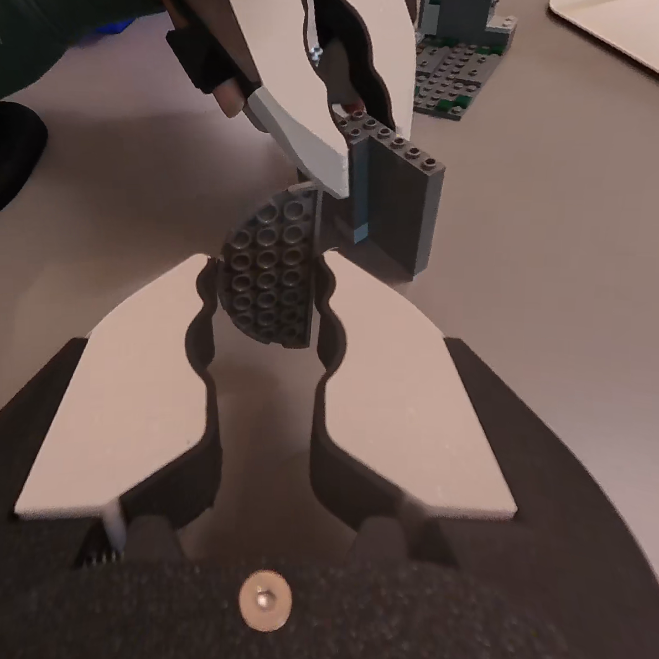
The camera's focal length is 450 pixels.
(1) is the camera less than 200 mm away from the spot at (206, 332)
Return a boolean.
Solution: true
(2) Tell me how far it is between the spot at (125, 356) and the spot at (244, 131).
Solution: roughly 236 mm
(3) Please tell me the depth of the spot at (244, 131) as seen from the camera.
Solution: roughly 276 mm
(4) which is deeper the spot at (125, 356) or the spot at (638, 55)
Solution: the spot at (638, 55)
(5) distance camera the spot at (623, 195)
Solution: roughly 234 mm
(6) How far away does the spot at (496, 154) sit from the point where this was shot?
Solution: roughly 254 mm
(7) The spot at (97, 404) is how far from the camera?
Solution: roughly 74 mm
